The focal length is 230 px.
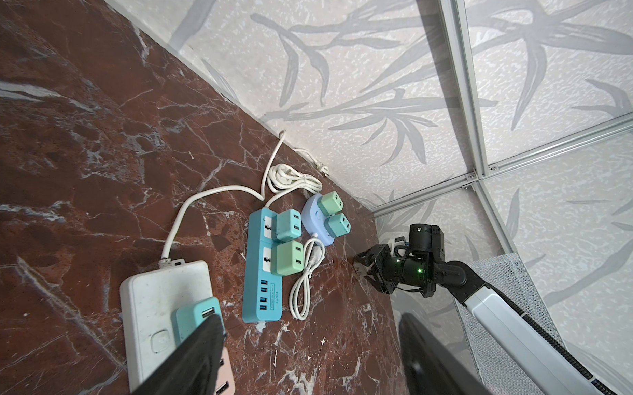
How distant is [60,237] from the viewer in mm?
202

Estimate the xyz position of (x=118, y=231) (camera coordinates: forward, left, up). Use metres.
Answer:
(0.238, 0.210, -0.034)

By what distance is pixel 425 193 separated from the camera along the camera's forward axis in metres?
0.864

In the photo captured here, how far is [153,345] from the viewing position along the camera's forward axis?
208 mm

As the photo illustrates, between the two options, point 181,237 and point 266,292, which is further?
point 266,292

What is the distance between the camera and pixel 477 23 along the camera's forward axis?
41.4 cm

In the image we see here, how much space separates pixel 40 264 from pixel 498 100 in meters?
0.809

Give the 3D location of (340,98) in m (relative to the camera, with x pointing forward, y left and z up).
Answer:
(0.521, -0.053, 0.209)

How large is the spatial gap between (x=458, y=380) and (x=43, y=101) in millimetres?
374

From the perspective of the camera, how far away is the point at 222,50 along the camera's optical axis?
0.412 meters

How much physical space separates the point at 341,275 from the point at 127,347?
1.439ft

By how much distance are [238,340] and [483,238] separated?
0.760 m

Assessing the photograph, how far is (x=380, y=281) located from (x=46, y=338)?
1.804 feet

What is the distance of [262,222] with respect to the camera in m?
0.371

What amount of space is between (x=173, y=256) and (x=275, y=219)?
0.161 metres

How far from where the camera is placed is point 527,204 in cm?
70.0

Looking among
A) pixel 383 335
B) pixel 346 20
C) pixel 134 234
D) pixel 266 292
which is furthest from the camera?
pixel 383 335

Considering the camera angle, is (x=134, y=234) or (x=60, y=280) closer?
(x=60, y=280)

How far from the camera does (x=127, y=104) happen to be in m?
0.287

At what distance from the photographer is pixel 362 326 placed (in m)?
0.578

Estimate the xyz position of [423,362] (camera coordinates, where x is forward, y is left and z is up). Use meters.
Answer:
(0.075, -0.034, -0.050)

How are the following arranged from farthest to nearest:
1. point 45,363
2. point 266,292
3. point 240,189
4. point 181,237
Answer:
point 240,189
point 266,292
point 181,237
point 45,363

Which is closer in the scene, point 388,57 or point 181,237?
point 181,237
